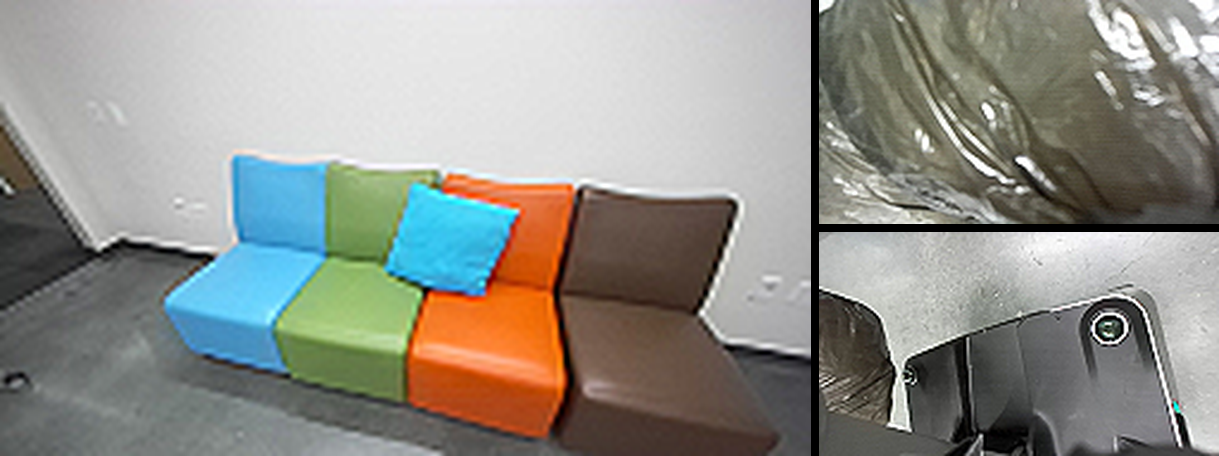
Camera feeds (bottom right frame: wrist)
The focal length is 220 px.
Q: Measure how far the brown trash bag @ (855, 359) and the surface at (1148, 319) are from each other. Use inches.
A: 19.0 in
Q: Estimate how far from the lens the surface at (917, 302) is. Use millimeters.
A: 968 mm
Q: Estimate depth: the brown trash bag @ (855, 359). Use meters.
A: 0.369 m
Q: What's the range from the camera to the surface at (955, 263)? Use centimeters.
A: 83.3 cm
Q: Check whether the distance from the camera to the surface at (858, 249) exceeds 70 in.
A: No
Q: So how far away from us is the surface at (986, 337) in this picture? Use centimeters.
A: 54.2 cm
